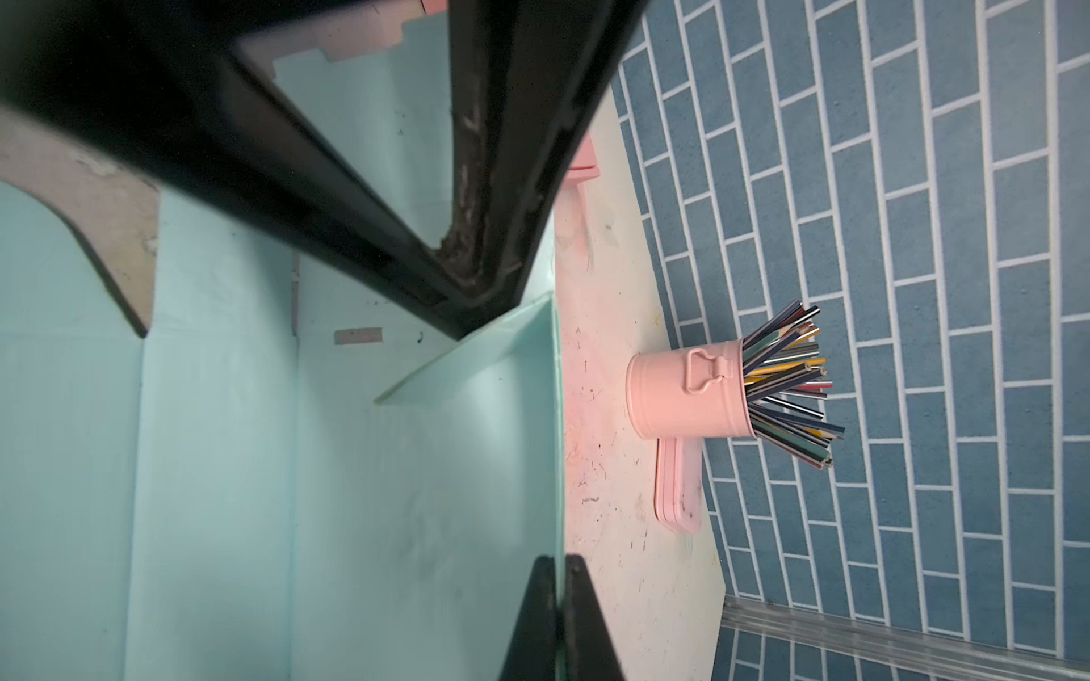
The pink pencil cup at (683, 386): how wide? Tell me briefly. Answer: It measures about 11.4 cm.
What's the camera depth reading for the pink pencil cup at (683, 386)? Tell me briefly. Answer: Around 38.1 cm.
